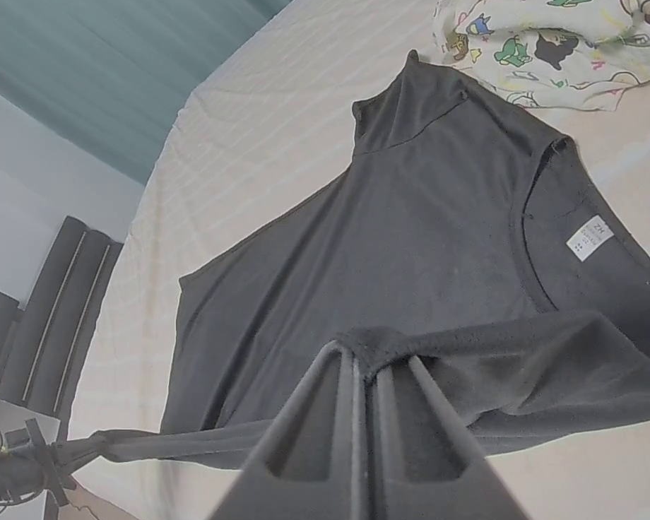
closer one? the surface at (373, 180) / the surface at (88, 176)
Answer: the surface at (373, 180)
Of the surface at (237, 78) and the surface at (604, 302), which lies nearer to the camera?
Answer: the surface at (604, 302)
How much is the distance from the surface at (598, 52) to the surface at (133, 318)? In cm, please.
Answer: 90.5 centimetres
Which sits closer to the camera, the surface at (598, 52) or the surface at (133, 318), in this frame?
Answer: the surface at (598, 52)
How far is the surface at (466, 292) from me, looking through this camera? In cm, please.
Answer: 28.9 centimetres
